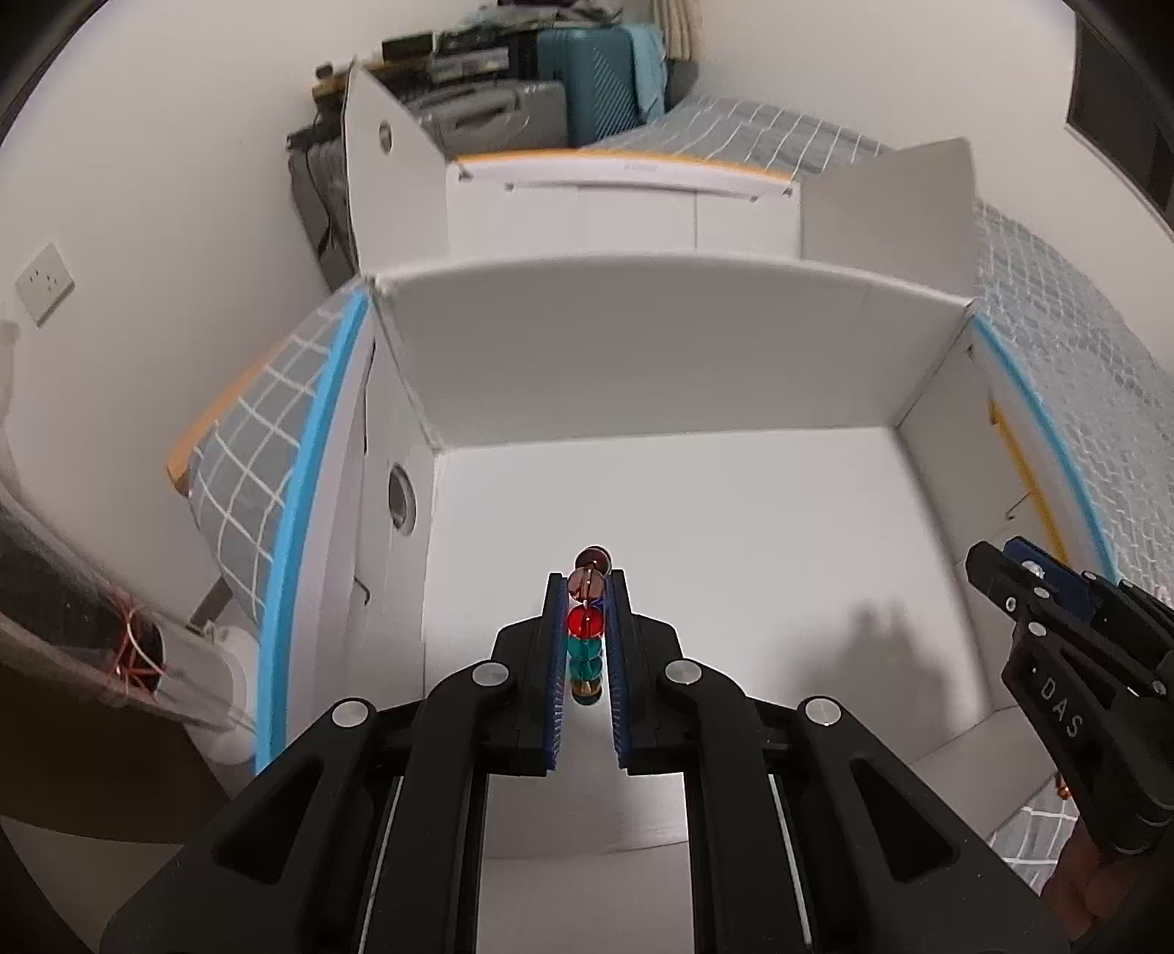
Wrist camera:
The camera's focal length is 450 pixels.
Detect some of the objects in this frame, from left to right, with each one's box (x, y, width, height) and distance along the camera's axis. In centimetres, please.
1. white cardboard box: [262, 73, 762, 805]; 23.0 cm
2. gray suitcase: [409, 81, 159, 77]; 52.1 cm

